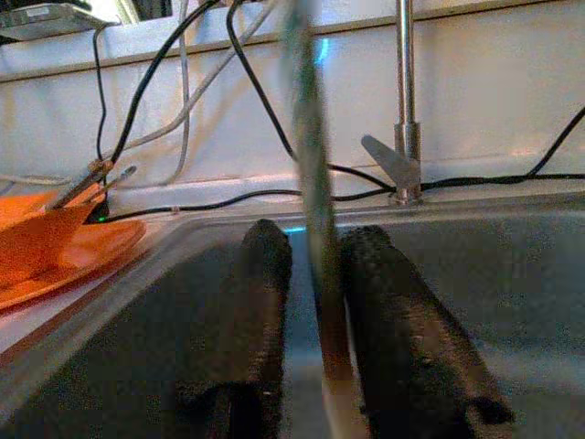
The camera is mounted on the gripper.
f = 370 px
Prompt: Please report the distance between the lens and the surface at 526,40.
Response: Around 40.6 centimetres

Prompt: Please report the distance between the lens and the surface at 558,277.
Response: Around 36.1 centimetres

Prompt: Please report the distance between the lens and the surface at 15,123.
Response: Around 51.0 centimetres

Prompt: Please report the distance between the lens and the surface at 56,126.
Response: Around 50.0 centimetres

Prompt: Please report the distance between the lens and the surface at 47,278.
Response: Around 31.4 centimetres

